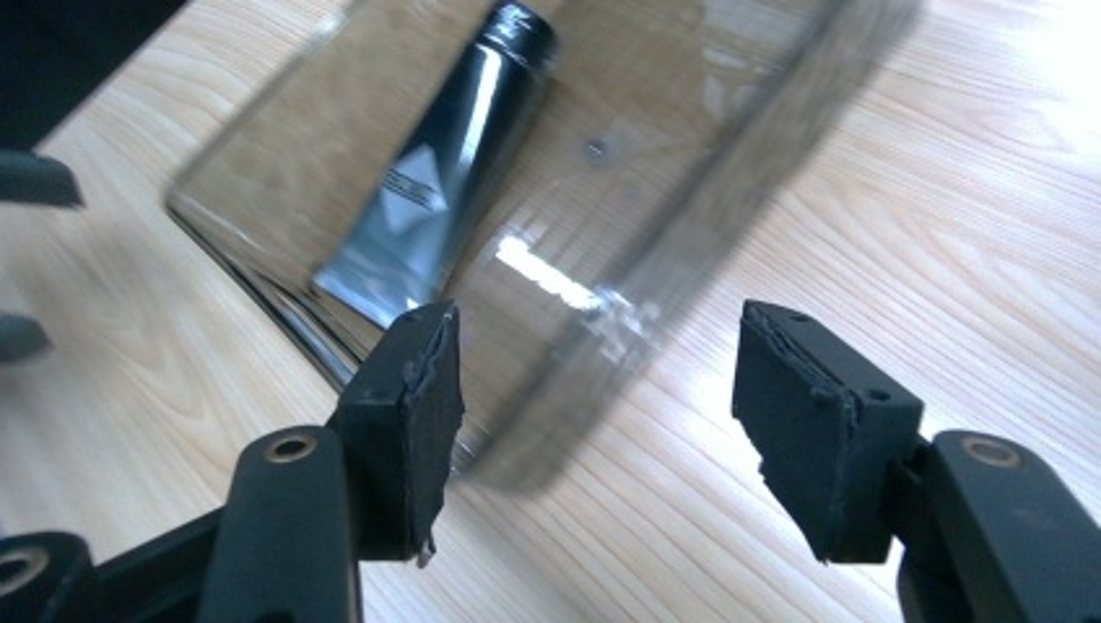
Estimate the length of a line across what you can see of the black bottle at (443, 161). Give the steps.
True size ~ 4.0 cm
Edges: (411, 140), (491, 193)
Apparent size = sqrt((491 - 411)**2 + (193 - 140)**2) = 96 px
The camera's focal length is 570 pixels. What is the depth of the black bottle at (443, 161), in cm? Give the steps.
Depth = focal length * true size / apparent size = 570 * 4.0 / 96 = 23.8 cm
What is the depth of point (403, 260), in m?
0.233
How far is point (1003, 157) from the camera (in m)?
0.198
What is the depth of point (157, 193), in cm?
31.6
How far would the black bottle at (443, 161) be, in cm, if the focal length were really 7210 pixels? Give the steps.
Depth = focal length * true size / apparent size = 7210 * 4.0 / 96 = 300.4 cm
